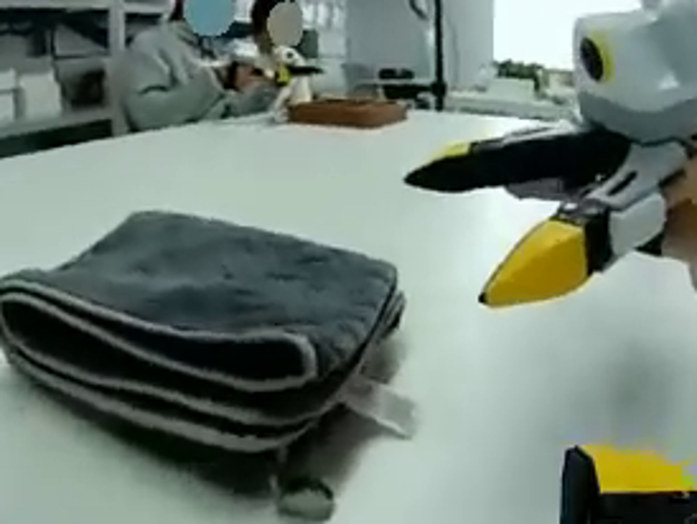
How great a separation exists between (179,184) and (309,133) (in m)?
0.63

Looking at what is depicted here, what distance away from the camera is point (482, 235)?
56.4 centimetres

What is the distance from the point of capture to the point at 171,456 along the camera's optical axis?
0.22 m

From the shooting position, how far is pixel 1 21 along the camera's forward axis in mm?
2218

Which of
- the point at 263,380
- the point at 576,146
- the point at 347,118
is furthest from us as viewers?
the point at 347,118

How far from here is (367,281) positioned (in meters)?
0.30

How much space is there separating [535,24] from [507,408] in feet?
21.98

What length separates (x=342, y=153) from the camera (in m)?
1.01

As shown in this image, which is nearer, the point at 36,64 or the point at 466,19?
the point at 36,64

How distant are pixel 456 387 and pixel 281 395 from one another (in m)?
0.12

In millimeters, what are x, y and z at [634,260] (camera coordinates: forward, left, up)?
(503, -299, -4)

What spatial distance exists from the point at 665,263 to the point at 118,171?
0.78 meters

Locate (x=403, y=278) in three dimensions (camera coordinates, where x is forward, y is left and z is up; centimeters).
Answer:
(44.0, -4.5, -1.4)

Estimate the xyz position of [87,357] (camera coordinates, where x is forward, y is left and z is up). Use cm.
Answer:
(22.2, 11.6, -4.5)

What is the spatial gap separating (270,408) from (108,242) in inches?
7.07

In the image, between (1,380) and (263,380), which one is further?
(1,380)

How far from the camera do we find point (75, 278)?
0.798 ft

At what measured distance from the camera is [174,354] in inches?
8.15

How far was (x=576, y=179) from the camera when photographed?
0.31 m

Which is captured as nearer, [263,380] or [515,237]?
[263,380]

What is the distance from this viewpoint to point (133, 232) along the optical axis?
0.32 m

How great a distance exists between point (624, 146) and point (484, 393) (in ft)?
0.52

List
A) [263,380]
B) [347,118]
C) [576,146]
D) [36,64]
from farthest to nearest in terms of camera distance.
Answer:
[36,64], [347,118], [576,146], [263,380]
